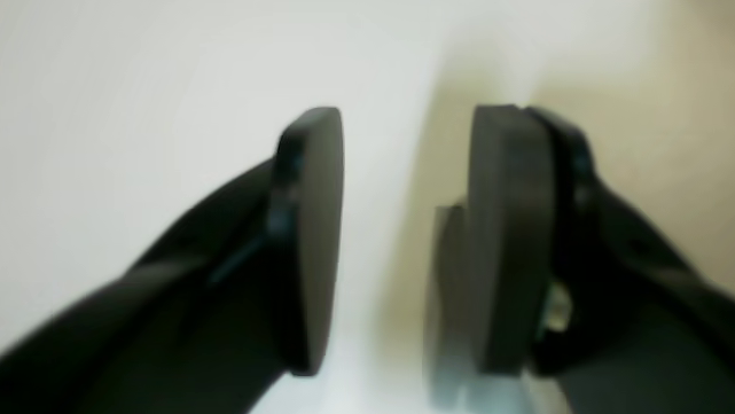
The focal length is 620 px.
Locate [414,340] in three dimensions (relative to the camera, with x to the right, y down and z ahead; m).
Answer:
(0.012, 0.032, 0.152)

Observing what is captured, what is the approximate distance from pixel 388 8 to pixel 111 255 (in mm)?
99

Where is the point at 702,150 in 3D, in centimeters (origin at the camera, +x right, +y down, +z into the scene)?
(7.9, -1.3, 13.9)

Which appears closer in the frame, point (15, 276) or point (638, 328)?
point (638, 328)

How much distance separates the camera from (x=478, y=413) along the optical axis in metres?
0.146

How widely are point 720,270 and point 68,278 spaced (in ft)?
0.542

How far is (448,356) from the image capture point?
0.491ft

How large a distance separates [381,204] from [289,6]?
6.1 cm

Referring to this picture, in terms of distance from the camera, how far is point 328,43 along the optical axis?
16.7 centimetres

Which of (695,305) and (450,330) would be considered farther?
(450,330)

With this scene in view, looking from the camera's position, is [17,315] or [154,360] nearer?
[154,360]

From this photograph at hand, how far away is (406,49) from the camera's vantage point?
6.34 inches

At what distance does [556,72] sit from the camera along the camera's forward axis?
0.151 metres

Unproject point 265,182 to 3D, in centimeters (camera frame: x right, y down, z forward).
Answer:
(-1.5, -0.4, 9.8)

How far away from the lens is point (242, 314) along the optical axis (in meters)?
0.087

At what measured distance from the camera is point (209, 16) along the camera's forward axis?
0.580 ft

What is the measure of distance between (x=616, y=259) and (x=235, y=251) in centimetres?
4.9

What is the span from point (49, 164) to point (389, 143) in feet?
0.317

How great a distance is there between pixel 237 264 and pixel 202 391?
0.053ft

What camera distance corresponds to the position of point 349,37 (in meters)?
0.165

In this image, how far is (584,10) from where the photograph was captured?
0.151 metres
